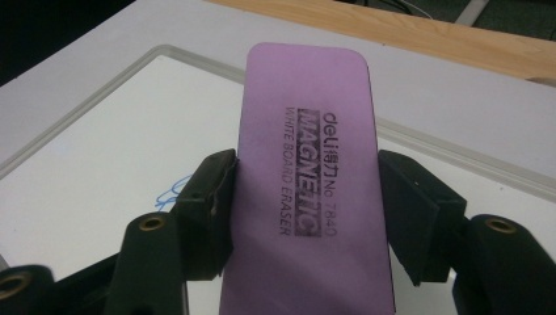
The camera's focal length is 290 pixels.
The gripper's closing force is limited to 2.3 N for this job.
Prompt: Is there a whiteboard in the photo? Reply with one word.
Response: Yes

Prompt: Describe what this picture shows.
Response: A dark two-fingered gripper holds a purple whiteboard eraser above a whiteboard with a grey frame.

Prompt: Pick the nearer of the spot at [387, 138] and the flat purple magnetic whiteboard eraser at [308, 190].
Response: flat purple magnetic whiteboard eraser at [308, 190]

Prompt: I'd like the distance from the camera to the spot at [548, 108]. [centimeters] Digits only.
Response: 22.6

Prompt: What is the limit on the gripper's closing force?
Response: The closing force is limited to 2.3 N.

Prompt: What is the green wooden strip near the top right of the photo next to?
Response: The strip is tan, not green; it's beside a pale surface.

